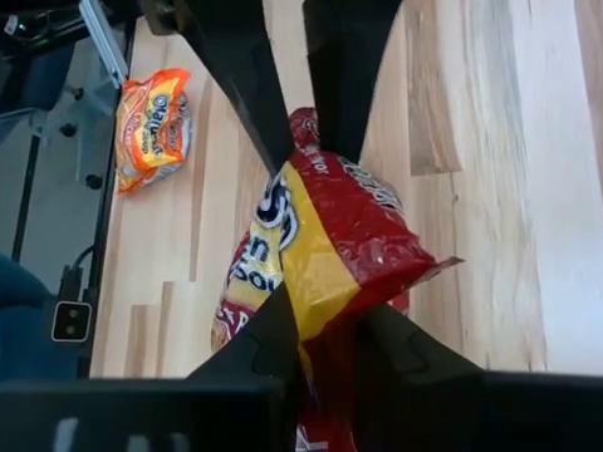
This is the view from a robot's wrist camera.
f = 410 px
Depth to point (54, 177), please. 1895 mm
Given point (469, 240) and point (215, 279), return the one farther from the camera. point (215, 279)
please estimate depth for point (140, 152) 440 mm
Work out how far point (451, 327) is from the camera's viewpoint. 322 mm
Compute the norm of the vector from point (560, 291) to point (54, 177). 2141 mm
